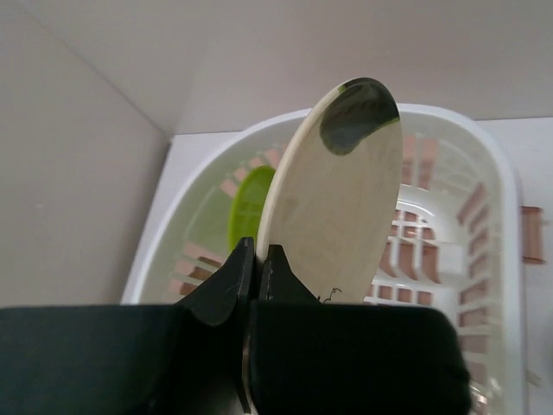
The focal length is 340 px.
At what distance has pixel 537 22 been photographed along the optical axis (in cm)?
32.1

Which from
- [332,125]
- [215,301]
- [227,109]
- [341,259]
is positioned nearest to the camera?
[215,301]

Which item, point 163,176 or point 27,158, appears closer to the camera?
point 27,158

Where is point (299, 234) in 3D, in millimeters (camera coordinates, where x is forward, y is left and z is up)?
(161, -11, -11)

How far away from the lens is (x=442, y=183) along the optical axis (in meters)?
0.373

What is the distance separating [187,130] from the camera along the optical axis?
628 mm

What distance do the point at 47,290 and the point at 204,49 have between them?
385mm

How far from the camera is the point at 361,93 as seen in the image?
0.527ft

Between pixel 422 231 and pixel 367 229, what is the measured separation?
24.0cm

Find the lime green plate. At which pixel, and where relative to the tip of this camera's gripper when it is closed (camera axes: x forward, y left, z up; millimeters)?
(251, 203), offset (216, 21, 24)

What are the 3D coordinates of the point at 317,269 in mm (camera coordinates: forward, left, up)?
(183, -22, -32)

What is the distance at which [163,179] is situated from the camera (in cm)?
61.5

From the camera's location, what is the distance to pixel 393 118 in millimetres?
192

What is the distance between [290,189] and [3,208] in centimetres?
42.4

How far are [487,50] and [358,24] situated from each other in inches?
5.54

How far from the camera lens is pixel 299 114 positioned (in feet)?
1.173

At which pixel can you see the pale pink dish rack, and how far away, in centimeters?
(501, 199), 26.2 centimeters

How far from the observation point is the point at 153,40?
43.3 centimetres

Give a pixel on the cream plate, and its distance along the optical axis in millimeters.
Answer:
[333, 190], 177 millimeters

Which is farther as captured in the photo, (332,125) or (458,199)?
(458,199)
